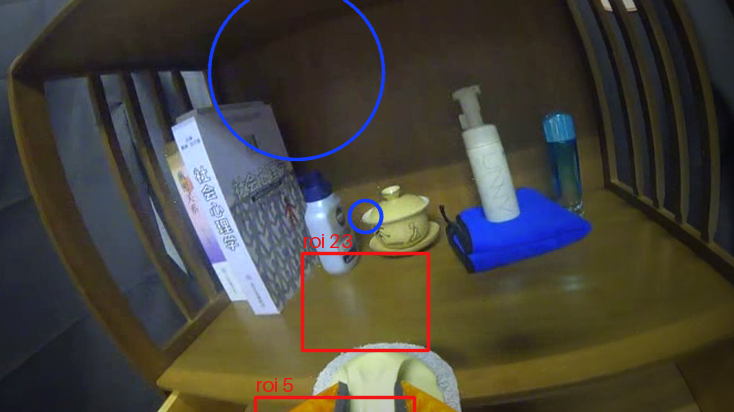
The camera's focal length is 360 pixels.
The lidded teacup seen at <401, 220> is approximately 7.4 centimeters in width.
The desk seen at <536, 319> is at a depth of 25.2 centimeters.
